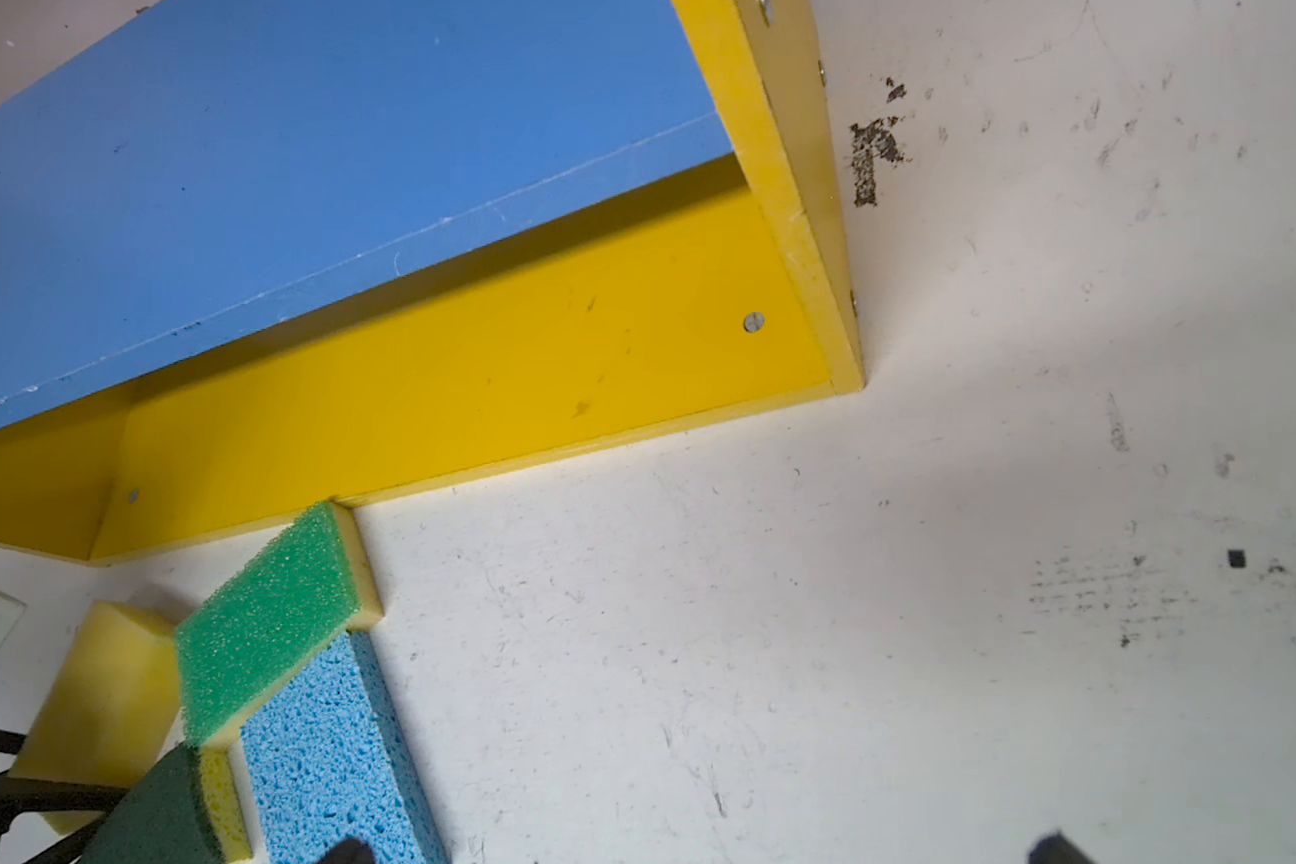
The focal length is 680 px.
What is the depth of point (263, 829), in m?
0.311
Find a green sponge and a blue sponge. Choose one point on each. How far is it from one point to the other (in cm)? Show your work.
Green sponge: pixel (302, 593), depth ~ 34.1 cm
Blue sponge: pixel (336, 785), depth ~ 30.3 cm
Difference in the image plane ~ 8.4 cm
Depth difference = 34.1 - 30.3 = 3.8 cm
Total distance = sqrt(difference in the image plane**2 + depth difference**2) = sqrt(8.4**2 + 3.8**2) = 9.2 cm
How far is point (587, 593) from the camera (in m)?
0.300
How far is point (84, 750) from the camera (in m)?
0.365
